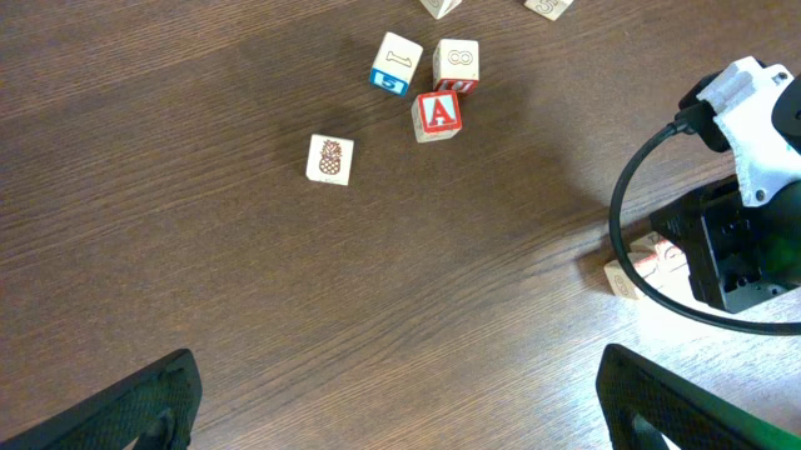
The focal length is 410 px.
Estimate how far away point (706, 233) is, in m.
0.22
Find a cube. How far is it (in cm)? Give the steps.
Location: (398, 55)
Edge pixels: (385, 88), (405, 38)
Span in pixels = sqrt((405 - 385)^2 + (88 - 38)^2) = 54 px
Physical span ≈ 3.9 cm
Depth = focal length * physical span / span in pixels = 410 * 3.9 / 54 = 29.6 cm
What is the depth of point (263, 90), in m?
0.32
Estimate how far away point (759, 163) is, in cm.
21.0
